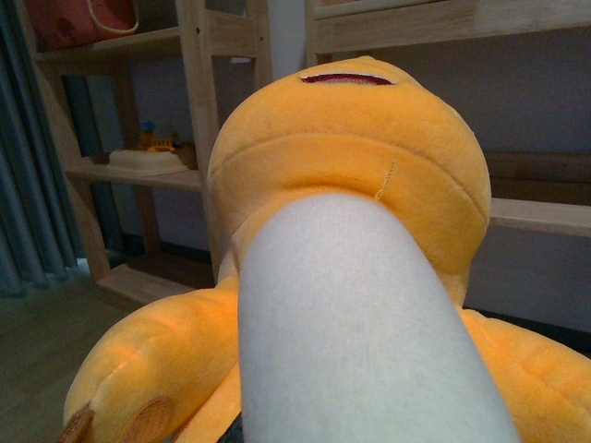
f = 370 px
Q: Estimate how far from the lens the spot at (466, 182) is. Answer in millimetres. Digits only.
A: 104
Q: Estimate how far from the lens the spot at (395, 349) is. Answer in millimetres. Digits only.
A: 63
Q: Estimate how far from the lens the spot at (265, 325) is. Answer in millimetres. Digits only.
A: 78
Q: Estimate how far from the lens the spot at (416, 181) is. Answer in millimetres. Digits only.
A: 101
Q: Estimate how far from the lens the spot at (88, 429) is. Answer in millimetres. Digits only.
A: 70
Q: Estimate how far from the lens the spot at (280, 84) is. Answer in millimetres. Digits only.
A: 112
